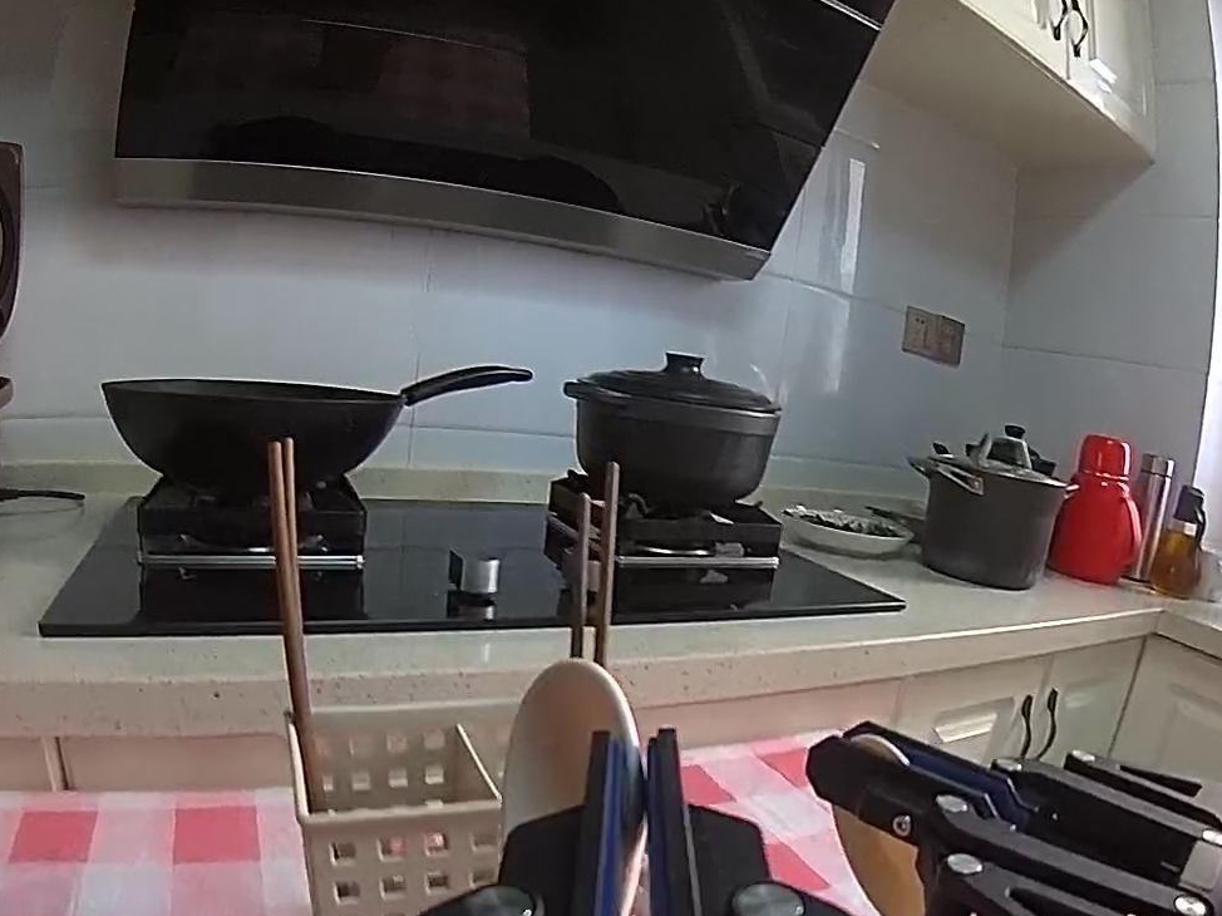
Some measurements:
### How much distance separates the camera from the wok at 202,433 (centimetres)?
56.6 centimetres

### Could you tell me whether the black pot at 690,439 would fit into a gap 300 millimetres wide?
yes

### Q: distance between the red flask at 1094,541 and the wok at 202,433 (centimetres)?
122.2 centimetres

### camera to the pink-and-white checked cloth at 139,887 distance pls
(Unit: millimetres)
344 millimetres

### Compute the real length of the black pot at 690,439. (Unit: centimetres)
22.4 centimetres

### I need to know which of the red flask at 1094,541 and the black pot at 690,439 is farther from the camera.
the red flask

